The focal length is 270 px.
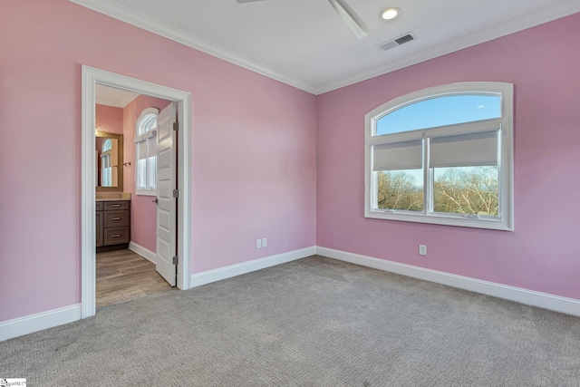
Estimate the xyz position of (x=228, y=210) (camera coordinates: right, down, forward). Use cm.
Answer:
(-80, 23, 348)

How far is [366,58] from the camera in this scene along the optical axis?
3.51 meters

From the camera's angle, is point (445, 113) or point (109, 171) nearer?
point (445, 113)

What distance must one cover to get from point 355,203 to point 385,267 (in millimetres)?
1033

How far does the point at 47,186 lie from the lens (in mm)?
2229

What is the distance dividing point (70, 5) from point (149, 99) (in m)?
2.00

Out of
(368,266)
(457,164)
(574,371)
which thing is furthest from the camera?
(368,266)

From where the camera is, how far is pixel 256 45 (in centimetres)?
321

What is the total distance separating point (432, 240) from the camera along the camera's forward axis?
3.37 metres

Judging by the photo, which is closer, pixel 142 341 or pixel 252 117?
pixel 142 341

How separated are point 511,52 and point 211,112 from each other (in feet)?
11.0

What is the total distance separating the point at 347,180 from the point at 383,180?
560 millimetres

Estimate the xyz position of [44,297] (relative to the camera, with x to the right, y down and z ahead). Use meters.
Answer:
(-2.04, 0.87, 2.21)

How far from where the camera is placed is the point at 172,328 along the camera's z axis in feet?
7.28

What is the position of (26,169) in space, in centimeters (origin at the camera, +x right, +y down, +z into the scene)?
(-212, -19, 214)

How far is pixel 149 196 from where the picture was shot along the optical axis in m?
4.32

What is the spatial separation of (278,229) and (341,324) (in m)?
1.99

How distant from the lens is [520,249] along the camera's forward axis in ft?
9.00

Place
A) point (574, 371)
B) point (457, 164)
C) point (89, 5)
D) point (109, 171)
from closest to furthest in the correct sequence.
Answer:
1. point (574, 371)
2. point (89, 5)
3. point (457, 164)
4. point (109, 171)

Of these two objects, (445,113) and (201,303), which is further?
(445,113)

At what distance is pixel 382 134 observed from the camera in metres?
3.87

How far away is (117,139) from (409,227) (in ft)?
18.3

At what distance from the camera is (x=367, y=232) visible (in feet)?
13.1
